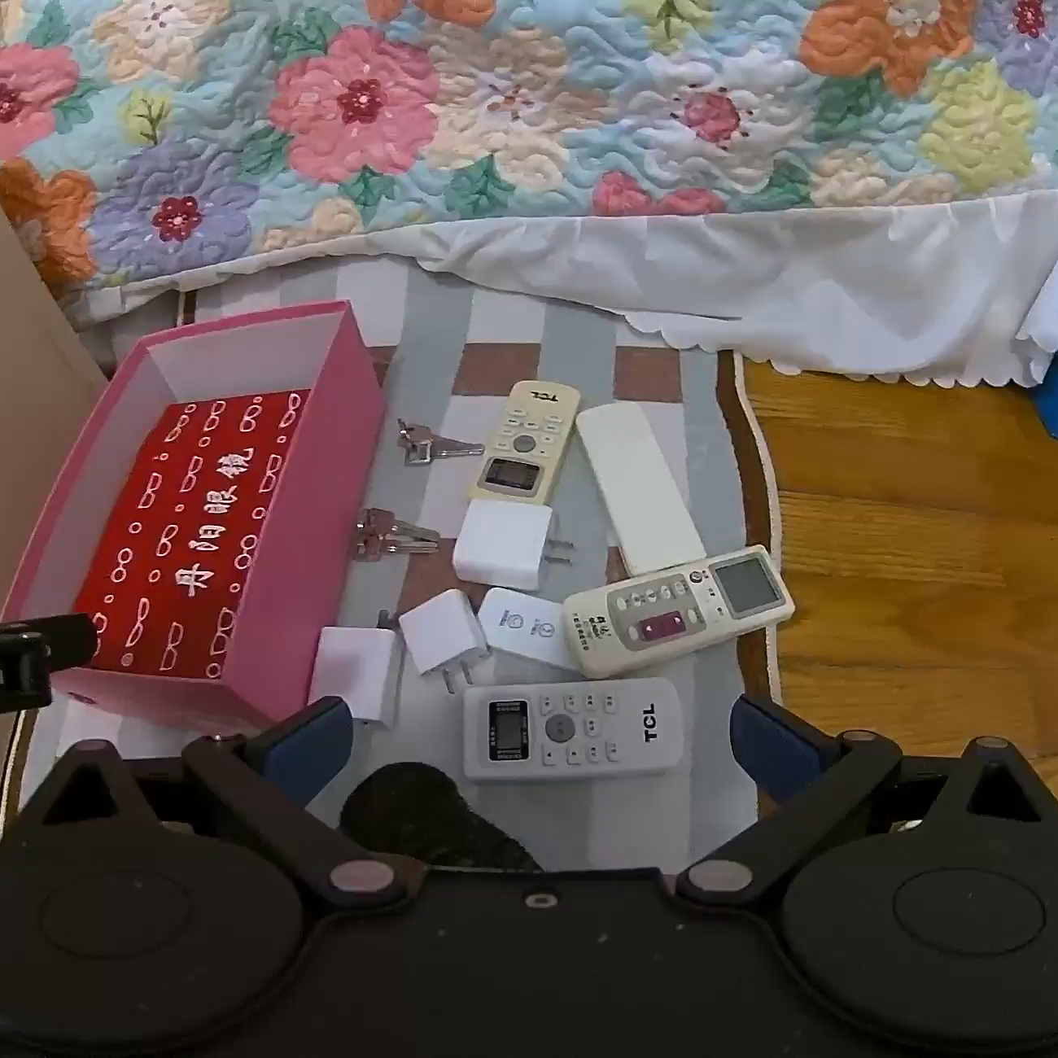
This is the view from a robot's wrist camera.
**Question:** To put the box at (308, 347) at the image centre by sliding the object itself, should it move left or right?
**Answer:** right

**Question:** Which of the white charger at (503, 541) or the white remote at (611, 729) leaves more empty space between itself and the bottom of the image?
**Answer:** the white charger

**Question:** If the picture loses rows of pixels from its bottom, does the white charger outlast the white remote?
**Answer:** yes

